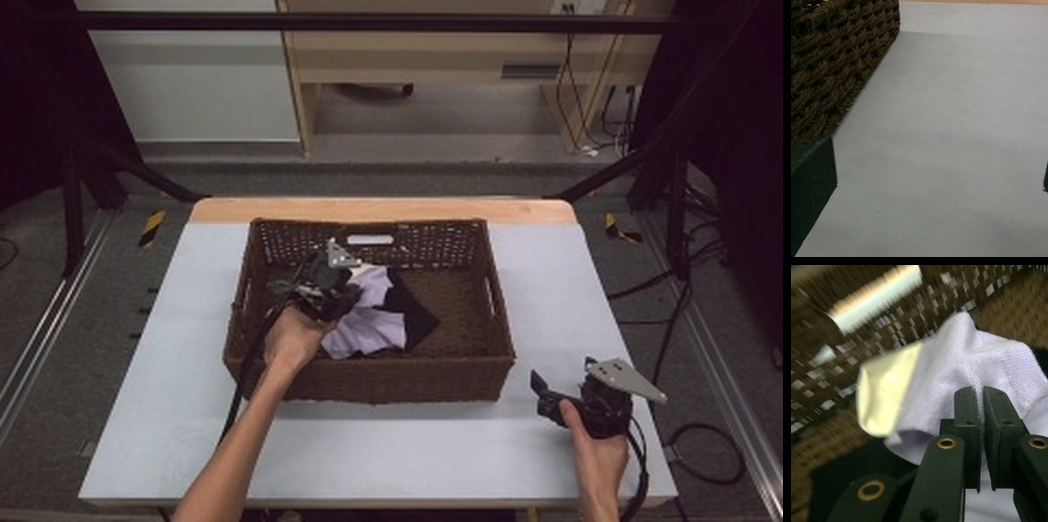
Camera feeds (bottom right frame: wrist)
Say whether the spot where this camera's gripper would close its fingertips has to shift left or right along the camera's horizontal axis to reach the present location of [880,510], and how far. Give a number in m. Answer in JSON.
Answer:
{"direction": "left", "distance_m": 0.035}

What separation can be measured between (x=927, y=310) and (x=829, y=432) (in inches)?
5.45

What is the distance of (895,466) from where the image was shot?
177 millimetres

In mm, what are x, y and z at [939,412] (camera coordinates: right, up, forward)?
(10, -9, 115)

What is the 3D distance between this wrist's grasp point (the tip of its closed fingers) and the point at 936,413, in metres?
0.019

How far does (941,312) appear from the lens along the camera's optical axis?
0.705 feet

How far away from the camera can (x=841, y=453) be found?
8.04 inches

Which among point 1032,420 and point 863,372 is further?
point 863,372

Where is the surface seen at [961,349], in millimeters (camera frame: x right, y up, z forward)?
(23, 24, 122)

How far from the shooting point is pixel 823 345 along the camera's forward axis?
0.582 ft

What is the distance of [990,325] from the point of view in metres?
0.230

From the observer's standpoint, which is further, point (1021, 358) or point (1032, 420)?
point (1032, 420)

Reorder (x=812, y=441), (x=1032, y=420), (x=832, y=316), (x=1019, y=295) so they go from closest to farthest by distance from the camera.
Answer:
(x=1032, y=420), (x=832, y=316), (x=812, y=441), (x=1019, y=295)

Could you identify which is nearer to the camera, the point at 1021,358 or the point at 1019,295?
the point at 1021,358

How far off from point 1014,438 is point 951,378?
0.052 metres

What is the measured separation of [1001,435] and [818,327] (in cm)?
14.6

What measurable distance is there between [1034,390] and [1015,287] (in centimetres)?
17.7

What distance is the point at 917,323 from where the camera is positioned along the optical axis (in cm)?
20.8

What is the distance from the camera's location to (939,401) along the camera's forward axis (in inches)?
4.57

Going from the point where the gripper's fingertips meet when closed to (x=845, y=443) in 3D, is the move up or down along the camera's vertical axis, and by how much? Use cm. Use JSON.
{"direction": "down", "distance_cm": 3.6}

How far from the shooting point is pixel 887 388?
19.9cm

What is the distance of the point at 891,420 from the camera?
192mm

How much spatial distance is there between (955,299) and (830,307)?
0.363ft

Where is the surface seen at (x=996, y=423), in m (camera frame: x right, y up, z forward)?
(0.026, -0.010, 0.077)

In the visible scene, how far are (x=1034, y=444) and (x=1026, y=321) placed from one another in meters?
0.194

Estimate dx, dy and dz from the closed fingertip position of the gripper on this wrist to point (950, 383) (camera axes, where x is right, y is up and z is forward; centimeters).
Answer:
(-1.1, 1.2, 0.8)

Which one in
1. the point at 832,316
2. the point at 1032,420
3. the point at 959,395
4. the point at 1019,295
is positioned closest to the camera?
the point at 959,395
